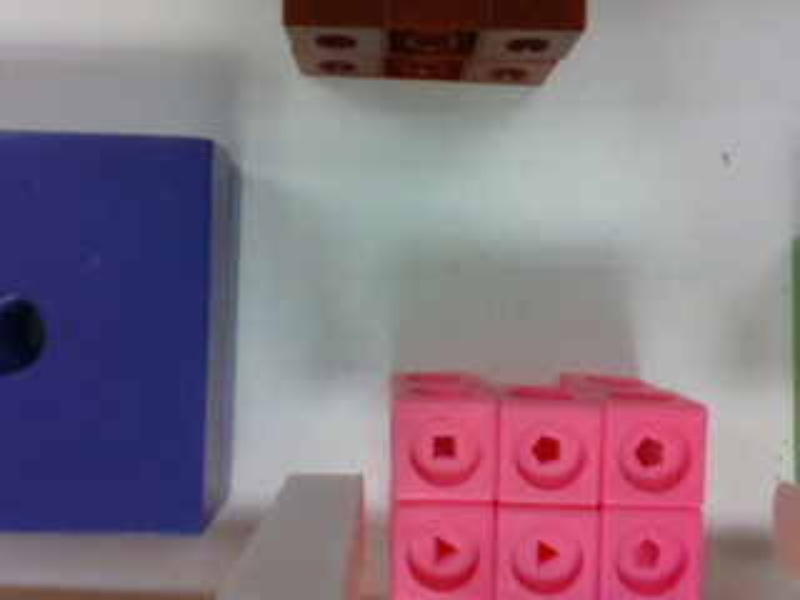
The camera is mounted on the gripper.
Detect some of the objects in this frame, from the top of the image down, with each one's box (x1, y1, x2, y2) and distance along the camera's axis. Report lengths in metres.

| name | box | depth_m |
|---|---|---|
| blue block | [0, 132, 238, 535] | 0.151 |
| pink cube block | [390, 370, 482, 388] | 0.176 |
| pink cube block | [560, 372, 660, 390] | 0.172 |
| pink cube block | [390, 375, 498, 502] | 0.145 |
| pink cube block | [490, 385, 602, 505] | 0.148 |
| pink cube block | [590, 390, 708, 508] | 0.148 |
| pink cube block | [392, 502, 495, 600] | 0.146 |
| pink cube block | [495, 505, 600, 600] | 0.148 |
| pink cube block | [598, 508, 702, 600] | 0.151 |

